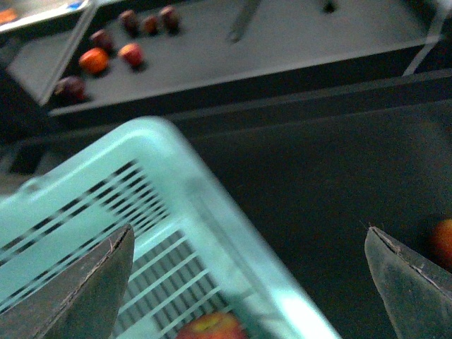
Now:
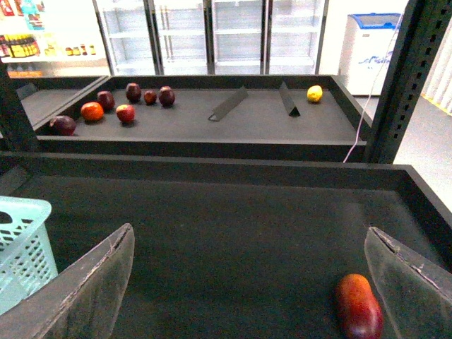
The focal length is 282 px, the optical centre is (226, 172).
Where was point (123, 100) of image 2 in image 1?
[122, 35]
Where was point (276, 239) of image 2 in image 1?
[348, 186]
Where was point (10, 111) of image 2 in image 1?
[14, 95]
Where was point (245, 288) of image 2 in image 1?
[329, 249]
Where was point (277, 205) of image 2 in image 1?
[339, 141]
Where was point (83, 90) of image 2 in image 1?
[74, 34]
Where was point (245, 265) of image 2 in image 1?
[322, 222]
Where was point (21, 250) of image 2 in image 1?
hidden
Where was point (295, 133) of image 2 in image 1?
[337, 38]
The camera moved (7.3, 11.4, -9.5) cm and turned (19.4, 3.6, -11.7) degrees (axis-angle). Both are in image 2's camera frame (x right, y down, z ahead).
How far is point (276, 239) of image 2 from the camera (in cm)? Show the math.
Same point in image 1: (348, 186)
Lens distortion: small
Corrected for the turn = (348, 186) rotated by (-19.4, -3.6, 11.7) degrees = (322, 310)
Shift in y = 310 − 239 = 71 px
Pixels from centre = 310 − 172 = 138 px
Depth = (focal length × move down − pixels from centre × move ahead) / shift = (282 × 11.4 − 138 × (-9.5)) / 71 = (3214.8 − (-1311)) / 71 = 4525.8 / 71 = 63.7 cm
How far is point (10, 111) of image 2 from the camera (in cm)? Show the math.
Same point in image 1: (14, 95)
Lens distortion: small
Corrected for the turn = (14, 95) rotated by (-19.4, -3.6, 11.7) degrees = (9, 148)
Shift in y = 148 − 111 = 37 px
Pixels from centre = 148 − 172 = -24 px
Depth = (focal length × move down − pixels from centre × move ahead) / shift = (282 × 11.4 − (-24) × (-9.5)) / 37 = (3214.8 − 228) / 37 = 2986.8 / 37 = 80.7 cm
